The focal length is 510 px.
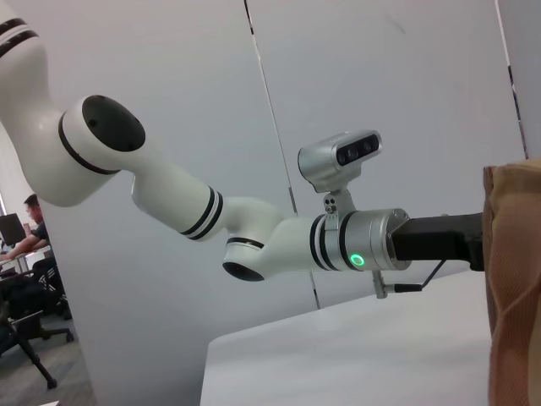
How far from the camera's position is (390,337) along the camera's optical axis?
27.58 inches

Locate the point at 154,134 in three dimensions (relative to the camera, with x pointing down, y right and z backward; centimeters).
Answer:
(-11.6, -20.1, -84.7)

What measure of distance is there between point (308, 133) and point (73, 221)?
411mm

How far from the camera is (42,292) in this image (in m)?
1.358

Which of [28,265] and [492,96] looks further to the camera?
[28,265]

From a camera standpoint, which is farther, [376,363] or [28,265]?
[28,265]

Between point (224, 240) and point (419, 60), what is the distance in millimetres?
446

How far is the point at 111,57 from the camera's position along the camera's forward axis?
0.830 metres

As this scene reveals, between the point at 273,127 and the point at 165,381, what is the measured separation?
0.470 m

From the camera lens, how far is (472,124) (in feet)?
2.894

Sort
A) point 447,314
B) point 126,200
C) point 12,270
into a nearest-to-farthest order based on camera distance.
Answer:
point 447,314
point 126,200
point 12,270

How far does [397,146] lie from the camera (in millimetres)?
877

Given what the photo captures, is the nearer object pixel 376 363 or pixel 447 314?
pixel 376 363

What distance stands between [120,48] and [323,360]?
0.574m

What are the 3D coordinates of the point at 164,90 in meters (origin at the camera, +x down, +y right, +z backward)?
(-0.186, -0.183, -0.841)

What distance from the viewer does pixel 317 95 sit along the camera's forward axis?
33.81 inches

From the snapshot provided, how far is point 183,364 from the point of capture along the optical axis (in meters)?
0.876

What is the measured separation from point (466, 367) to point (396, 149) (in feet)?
1.334

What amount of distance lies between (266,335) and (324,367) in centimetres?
17.4

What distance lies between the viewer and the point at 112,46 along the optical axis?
0.829 m

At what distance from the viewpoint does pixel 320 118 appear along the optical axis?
863 mm

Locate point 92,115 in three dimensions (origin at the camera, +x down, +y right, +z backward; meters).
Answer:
(-0.082, -0.170, -0.476)

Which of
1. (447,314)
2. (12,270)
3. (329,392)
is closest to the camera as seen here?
(329,392)
